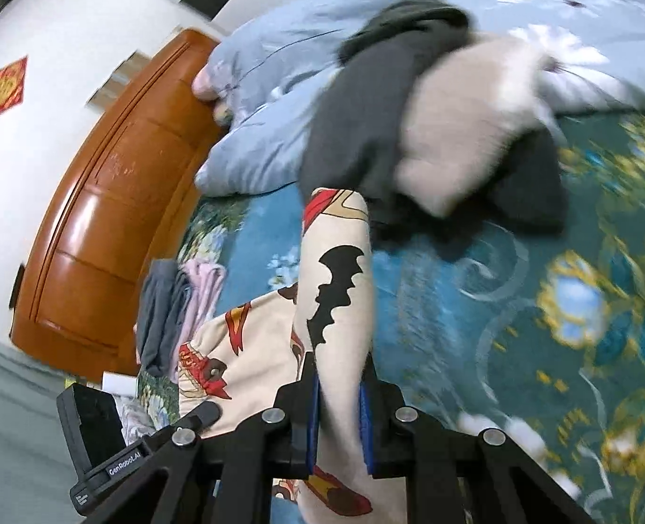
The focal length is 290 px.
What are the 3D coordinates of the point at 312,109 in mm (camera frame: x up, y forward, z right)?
(324, 560, -25)

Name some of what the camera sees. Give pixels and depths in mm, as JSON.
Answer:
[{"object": "headboard", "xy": [99, 211], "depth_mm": 851}]

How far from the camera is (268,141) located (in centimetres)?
58.9

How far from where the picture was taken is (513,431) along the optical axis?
6.77 inches

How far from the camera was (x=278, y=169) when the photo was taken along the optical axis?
0.590 m

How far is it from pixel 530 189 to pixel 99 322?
1272 millimetres

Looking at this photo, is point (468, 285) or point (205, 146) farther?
point (205, 146)

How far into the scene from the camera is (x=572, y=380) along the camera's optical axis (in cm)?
15.5

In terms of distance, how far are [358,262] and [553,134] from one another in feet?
0.783

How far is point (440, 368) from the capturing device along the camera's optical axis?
0.247 meters

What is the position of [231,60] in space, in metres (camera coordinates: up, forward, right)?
(0.689, 0.781, -0.314)

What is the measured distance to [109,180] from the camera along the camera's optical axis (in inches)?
33.94

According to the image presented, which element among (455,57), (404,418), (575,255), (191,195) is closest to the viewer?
(404,418)

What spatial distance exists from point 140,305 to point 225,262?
0.823 feet

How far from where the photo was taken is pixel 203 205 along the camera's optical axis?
0.981 m

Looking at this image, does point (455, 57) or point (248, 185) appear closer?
point (455, 57)

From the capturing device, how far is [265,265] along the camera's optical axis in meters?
0.544

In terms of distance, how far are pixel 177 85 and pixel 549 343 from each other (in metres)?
1.395
